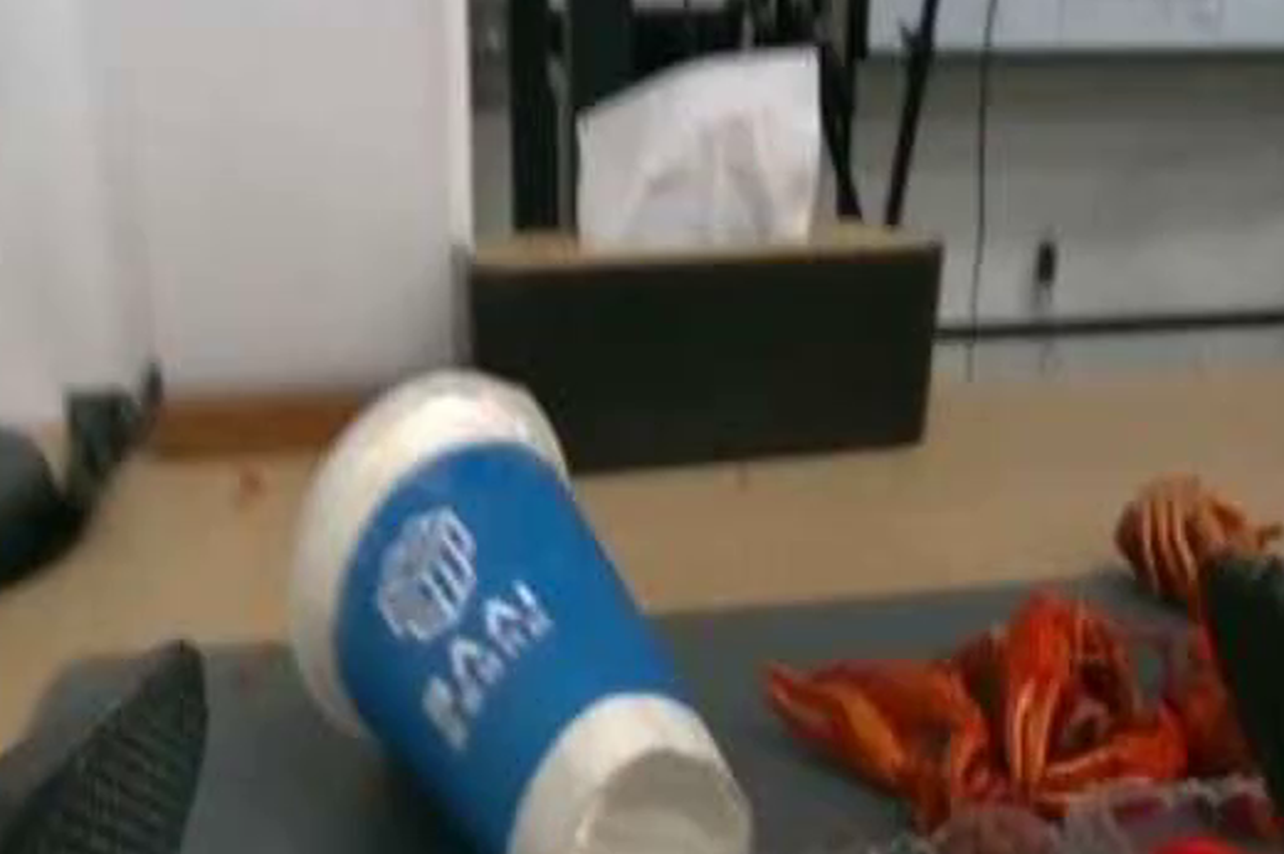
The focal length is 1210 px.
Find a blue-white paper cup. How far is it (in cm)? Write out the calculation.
Location: (467, 628)
Opposite edges: (380, 744), (636, 609)
Size in pixels = √((636 - 380)² + (744 - 609)²) = 289 px
Real size ≈ 7.1 cm
Depth = focal length · real size / size in pixels = 1210 · 7.1 / 289 = 29.7 cm
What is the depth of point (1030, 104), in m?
2.698
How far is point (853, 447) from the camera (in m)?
0.599
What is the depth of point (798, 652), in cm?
42.3
